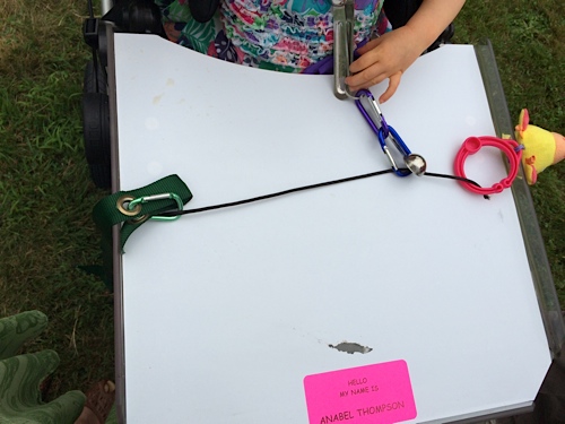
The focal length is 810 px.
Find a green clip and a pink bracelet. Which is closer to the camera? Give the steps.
Green clip: pixel (158, 198), depth ~ 71.3 cm
Pink bracelet: pixel (476, 147), depth ~ 79.9 cm
Depths: 71.3 < 79.9
Closer to the camera: green clip
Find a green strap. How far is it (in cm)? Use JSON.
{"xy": [137, 214], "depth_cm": 70.1}
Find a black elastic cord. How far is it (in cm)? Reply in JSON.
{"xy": [303, 189], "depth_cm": 75.9}
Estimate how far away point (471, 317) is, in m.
0.749
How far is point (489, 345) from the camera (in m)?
0.745
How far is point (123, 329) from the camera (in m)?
0.690
